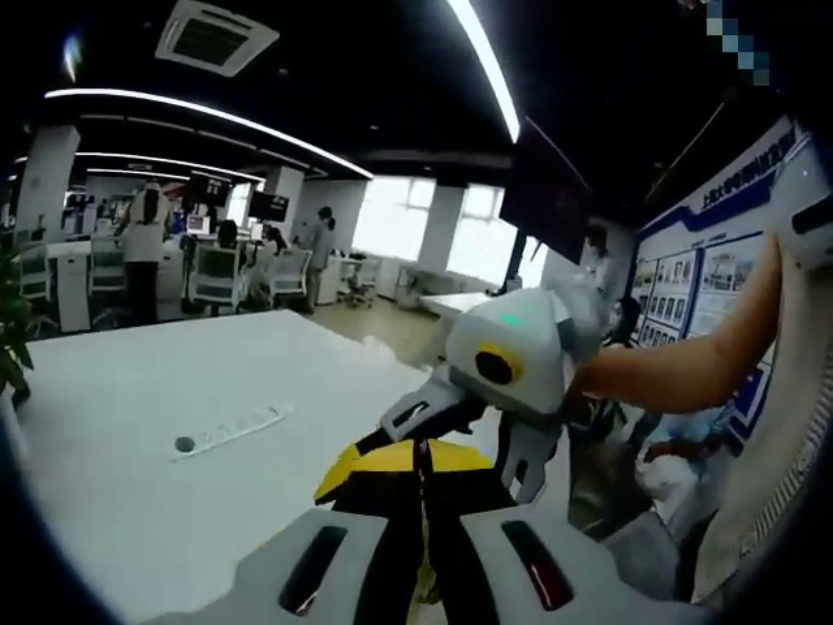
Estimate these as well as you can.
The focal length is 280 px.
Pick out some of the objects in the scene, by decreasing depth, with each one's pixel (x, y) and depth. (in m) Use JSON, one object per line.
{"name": "office chair", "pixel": [362, 281], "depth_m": 4.761}
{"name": "office chair", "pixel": [286, 271], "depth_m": 2.838}
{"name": "white desk", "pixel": [450, 306], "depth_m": 2.286}
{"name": "office chair", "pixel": [215, 281], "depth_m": 1.958}
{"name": "white plastic strip", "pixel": [210, 439], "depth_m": 0.335}

